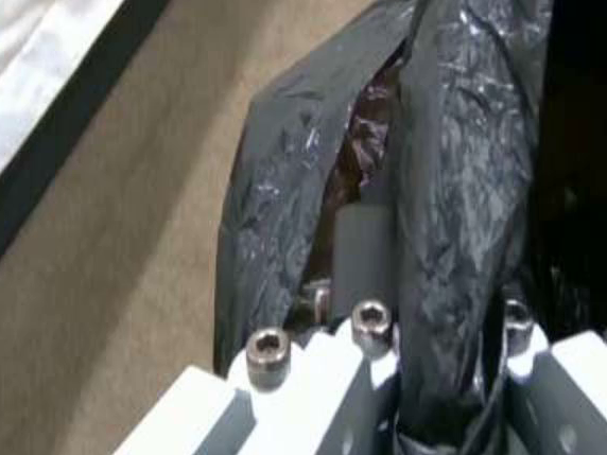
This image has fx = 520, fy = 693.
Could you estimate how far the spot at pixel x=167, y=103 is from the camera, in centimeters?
about 76.5 centimeters
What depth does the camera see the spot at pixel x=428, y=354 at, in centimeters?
about 8.7 centimeters
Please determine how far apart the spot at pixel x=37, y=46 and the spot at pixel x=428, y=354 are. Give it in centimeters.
about 30.6 centimeters
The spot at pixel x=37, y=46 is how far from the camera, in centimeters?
about 31.8 centimeters
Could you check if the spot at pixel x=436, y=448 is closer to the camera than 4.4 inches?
yes
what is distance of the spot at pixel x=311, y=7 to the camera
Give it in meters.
about 0.907 meters
